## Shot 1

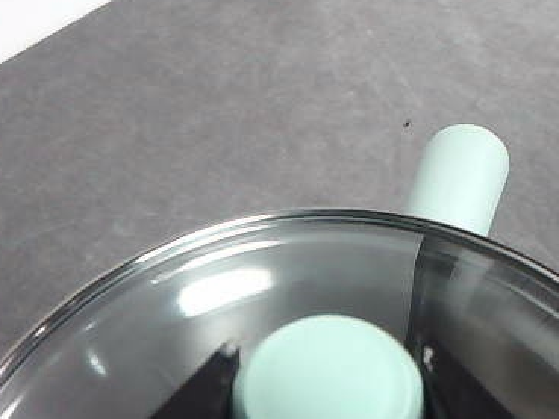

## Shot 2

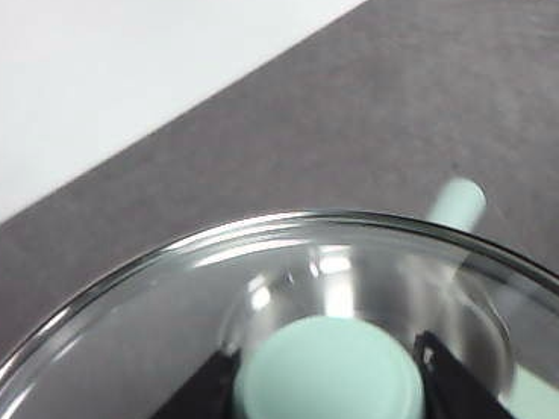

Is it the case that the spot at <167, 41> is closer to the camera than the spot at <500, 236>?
No.

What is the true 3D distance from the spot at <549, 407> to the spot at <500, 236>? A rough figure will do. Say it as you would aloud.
Forty-four centimetres.

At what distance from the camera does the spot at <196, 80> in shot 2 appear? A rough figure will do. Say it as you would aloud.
Seventy-seven centimetres.

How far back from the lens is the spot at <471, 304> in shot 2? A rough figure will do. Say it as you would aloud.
Eighteen centimetres.

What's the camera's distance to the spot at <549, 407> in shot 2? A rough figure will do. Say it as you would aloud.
Seventeen centimetres.

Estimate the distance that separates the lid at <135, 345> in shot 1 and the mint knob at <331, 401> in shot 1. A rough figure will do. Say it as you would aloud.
Nine centimetres.

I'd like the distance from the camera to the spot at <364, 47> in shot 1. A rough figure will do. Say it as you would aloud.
Fifty-two centimetres.

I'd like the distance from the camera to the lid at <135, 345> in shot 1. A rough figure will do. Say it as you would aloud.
Eighteen centimetres.

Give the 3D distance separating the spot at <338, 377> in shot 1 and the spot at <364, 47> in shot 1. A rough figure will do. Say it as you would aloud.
Forty-four centimetres.

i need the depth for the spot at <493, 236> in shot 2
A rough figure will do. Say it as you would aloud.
Fifty-nine centimetres.

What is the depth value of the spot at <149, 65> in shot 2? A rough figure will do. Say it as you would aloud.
Seventy-one centimetres.

